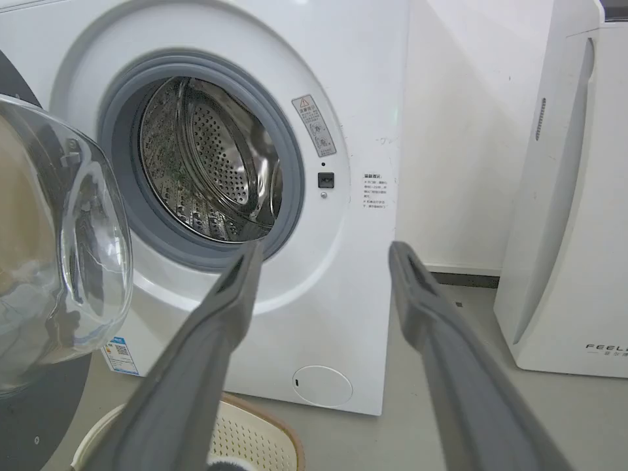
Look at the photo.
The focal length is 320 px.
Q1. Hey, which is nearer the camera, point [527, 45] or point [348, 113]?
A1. Point [348, 113].

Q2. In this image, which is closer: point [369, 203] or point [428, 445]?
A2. Point [369, 203].

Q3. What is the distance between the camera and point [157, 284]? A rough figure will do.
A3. 0.60 metres.

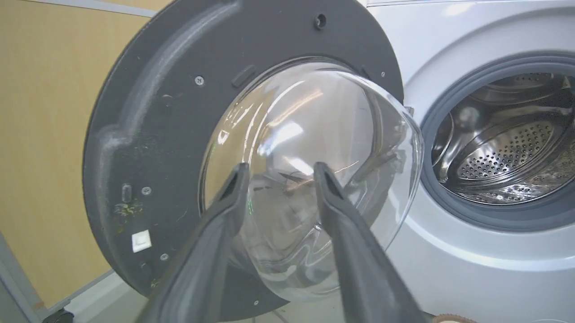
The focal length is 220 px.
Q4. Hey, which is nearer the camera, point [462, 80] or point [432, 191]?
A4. Point [462, 80].

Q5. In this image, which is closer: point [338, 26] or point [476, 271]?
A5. Point [338, 26].

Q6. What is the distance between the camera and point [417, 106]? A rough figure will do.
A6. 0.43 metres.

